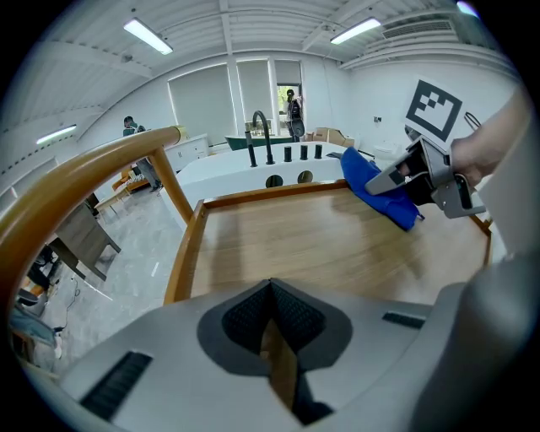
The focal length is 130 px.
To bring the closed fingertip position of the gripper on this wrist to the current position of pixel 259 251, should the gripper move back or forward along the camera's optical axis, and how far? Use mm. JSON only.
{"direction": "forward", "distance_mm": 35}

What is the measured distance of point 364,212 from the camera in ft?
0.568

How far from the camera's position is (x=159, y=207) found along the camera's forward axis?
163.0 cm

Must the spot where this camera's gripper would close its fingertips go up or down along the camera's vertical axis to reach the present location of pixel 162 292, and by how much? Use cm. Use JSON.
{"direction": "down", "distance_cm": 49.6}

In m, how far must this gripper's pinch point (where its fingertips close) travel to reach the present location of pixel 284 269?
0.018

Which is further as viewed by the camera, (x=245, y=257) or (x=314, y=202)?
(x=314, y=202)

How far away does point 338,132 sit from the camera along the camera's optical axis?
2.184 metres

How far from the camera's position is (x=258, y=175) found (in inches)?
27.46

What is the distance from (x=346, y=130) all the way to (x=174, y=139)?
14.255 feet

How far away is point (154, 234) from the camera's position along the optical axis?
116.5cm

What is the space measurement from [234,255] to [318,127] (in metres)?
3.308

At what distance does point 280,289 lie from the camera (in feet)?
0.292

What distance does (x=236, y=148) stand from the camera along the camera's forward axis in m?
2.038

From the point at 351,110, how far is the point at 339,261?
4363 millimetres

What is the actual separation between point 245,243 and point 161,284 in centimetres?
108.9

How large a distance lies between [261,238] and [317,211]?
0.303 ft

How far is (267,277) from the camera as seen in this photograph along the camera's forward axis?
0.122 metres

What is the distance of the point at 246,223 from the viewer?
0.583ft

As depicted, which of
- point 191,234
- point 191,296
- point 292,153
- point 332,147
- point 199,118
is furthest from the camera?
point 199,118

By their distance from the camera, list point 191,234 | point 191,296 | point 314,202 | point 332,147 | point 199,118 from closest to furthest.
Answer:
point 191,296, point 191,234, point 314,202, point 332,147, point 199,118

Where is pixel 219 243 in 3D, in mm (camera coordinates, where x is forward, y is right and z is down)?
(156, -63, 34)

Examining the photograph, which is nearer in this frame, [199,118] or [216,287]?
[216,287]

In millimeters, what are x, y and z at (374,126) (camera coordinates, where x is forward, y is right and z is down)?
(2143, 2515, -2161)

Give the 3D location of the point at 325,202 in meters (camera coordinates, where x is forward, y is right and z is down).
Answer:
(0.198, 0.092, -0.025)

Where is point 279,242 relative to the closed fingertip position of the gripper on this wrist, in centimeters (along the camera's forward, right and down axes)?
(4.0, 0.5, -2.3)

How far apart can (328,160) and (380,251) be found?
75.2cm

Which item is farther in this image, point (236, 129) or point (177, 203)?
point (236, 129)
